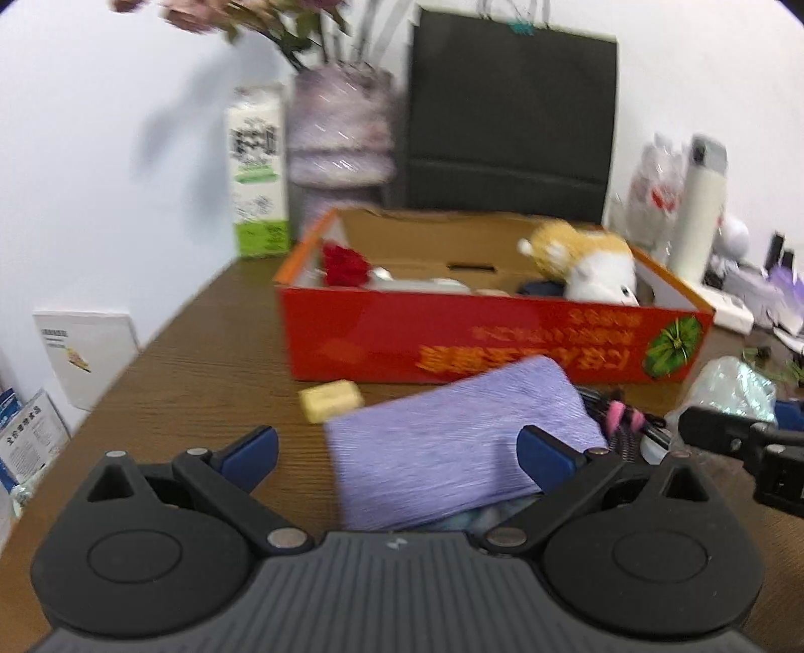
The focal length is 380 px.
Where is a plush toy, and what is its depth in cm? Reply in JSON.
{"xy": [593, 261], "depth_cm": 26.3}
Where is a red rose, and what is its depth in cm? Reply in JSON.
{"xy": [344, 264], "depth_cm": 27.3}
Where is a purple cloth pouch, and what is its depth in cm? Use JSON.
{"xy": [453, 432], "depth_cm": 17.8}
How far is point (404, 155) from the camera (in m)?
0.411
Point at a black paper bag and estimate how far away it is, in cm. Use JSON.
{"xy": [508, 126], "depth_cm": 37.9}
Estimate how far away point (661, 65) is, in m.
0.375
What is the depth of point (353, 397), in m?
0.224
